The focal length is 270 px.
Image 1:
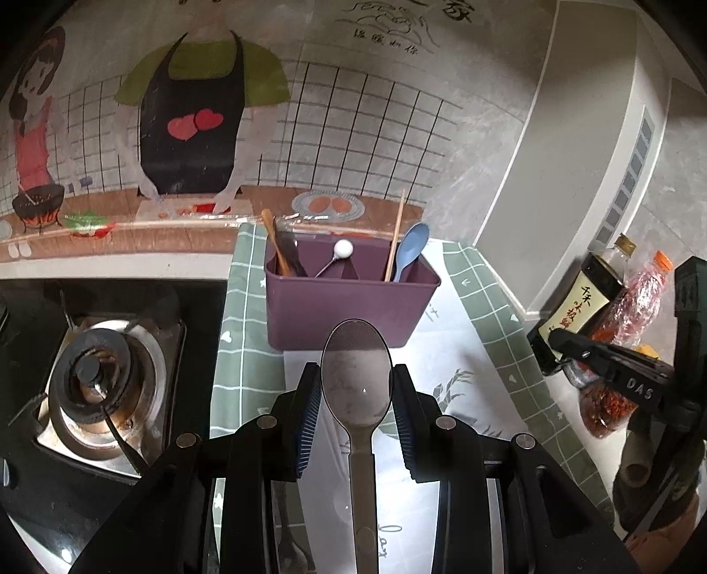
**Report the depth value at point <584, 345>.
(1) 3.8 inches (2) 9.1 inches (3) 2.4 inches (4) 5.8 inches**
4

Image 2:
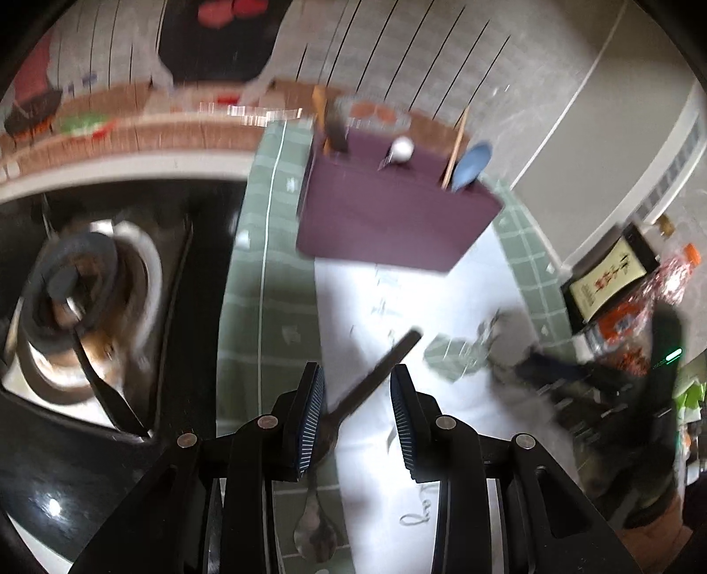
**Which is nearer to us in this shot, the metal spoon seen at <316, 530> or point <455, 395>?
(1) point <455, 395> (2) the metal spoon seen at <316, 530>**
2

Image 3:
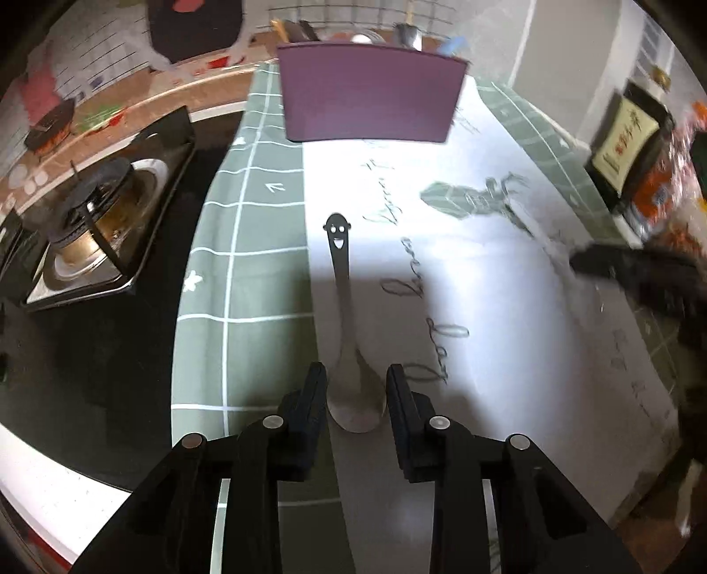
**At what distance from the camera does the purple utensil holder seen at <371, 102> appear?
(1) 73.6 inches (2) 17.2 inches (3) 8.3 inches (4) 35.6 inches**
3

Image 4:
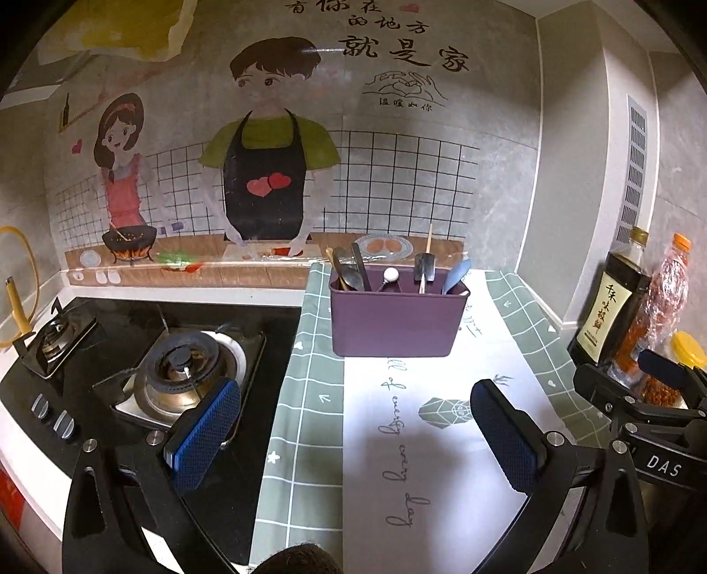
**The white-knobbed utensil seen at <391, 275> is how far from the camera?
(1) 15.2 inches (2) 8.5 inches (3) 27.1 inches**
1

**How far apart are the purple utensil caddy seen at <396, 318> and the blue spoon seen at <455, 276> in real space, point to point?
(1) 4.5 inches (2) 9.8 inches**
1

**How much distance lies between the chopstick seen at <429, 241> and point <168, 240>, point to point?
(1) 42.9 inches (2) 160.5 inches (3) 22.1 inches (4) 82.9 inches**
3

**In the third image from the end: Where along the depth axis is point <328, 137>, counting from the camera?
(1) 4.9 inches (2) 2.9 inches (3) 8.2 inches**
3

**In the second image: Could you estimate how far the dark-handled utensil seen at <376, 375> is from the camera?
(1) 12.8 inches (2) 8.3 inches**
2

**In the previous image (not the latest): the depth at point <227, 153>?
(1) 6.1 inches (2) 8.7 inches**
2

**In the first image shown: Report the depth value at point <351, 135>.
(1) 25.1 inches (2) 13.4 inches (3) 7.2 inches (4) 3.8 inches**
2

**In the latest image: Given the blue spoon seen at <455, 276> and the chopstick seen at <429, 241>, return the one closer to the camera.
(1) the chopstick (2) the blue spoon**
2

